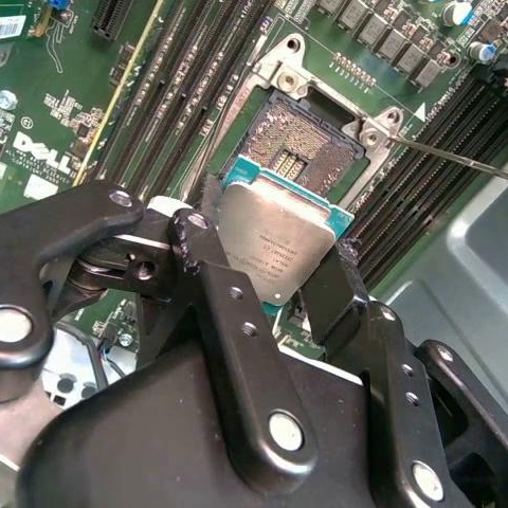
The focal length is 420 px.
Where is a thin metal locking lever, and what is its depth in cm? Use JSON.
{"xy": [456, 159], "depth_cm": 16.4}
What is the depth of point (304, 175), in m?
0.199
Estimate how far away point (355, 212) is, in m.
0.212
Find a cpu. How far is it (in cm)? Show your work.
Location: (276, 234)
Opposite edges: (221, 209), (318, 263)
Size in the image = sqrt((318 - 221)**2 + (263 - 209)**2) = 111 px
True size ~ 3.9 cm
Distance = focal length * true size / size in the image = 420 * 3.9 / 111 = 14.8 cm
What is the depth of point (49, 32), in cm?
16.6
